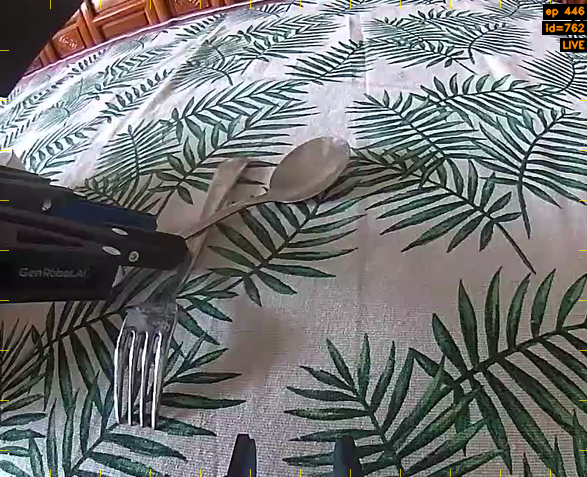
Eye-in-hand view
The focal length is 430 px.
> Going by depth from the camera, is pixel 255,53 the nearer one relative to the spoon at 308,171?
No.
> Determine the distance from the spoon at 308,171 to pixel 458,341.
12.3 centimeters.
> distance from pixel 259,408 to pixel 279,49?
37.1 centimeters.
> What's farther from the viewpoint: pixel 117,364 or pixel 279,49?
Pixel 279,49.
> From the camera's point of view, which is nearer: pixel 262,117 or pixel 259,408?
Pixel 259,408.
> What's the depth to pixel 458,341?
15.8 centimeters.
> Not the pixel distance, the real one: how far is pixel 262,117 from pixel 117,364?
20.8 centimeters.
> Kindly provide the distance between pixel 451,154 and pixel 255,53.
27.0 centimeters.
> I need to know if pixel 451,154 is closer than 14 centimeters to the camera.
No.
